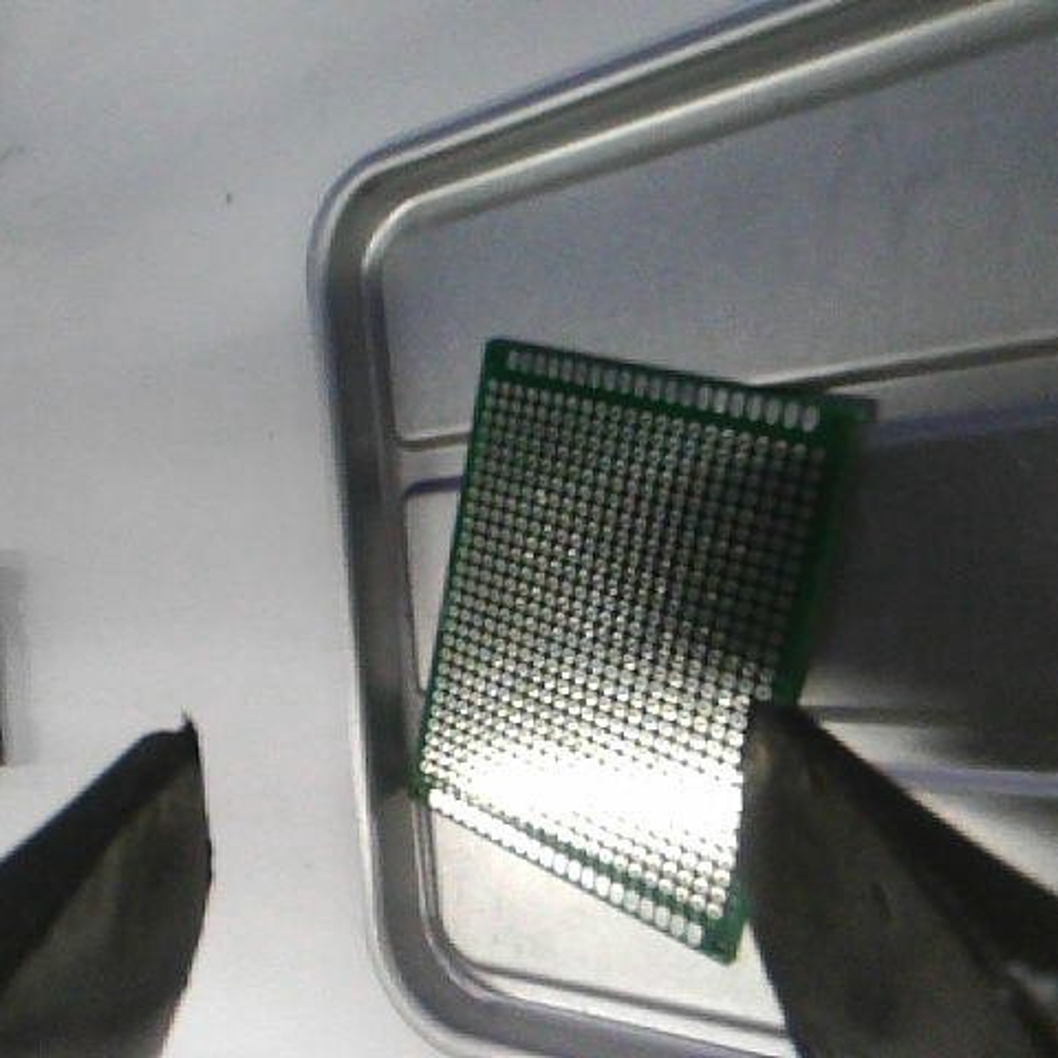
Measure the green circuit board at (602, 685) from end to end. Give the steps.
Real size ~ 7.9 cm
Edge pixels: (556, 873), (681, 372)
Size in pixels = sqrt((681 - 556)**2 + (873 - 372)**2) = 516 px
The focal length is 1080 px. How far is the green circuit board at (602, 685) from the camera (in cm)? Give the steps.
Depth = focal length * real size / size in pixels = 1080 * 7.9 / 516 = 16.5 cm
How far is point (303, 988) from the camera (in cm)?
21.1
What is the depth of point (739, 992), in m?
0.153
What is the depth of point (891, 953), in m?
0.081
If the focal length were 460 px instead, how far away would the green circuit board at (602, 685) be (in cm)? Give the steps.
Depth = focal length * real size / size in pixels = 460 * 7.9 / 516 = 7.0 cm
